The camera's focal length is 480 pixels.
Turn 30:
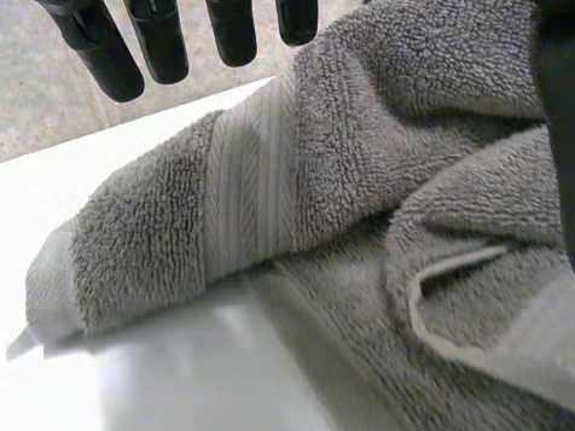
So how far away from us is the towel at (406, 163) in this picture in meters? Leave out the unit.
0.193
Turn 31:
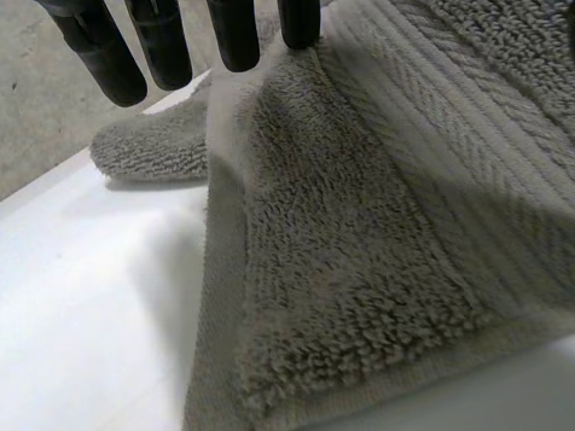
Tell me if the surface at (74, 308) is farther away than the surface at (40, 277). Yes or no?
No
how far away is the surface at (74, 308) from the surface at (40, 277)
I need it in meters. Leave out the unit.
0.061
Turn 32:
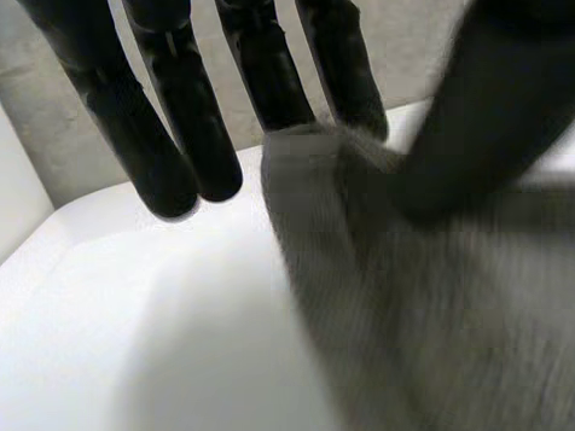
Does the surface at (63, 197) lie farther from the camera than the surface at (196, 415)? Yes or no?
Yes
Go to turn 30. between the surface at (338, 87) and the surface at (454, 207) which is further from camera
surface at (338, 87)
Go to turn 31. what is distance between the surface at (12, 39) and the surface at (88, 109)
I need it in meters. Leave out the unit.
0.106
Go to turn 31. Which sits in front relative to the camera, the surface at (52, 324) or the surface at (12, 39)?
surface at (52, 324)
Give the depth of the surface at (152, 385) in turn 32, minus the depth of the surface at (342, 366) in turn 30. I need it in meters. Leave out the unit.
0.042
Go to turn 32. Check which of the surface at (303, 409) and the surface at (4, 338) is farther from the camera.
surface at (4, 338)
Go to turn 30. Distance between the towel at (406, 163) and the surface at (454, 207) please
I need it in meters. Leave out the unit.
0.030
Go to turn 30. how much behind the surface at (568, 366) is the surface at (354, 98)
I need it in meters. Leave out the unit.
0.085
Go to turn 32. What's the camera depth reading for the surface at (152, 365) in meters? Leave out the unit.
0.208
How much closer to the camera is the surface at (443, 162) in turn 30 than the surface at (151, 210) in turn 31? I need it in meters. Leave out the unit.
0.049
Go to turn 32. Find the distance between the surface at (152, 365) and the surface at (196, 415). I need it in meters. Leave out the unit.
0.044
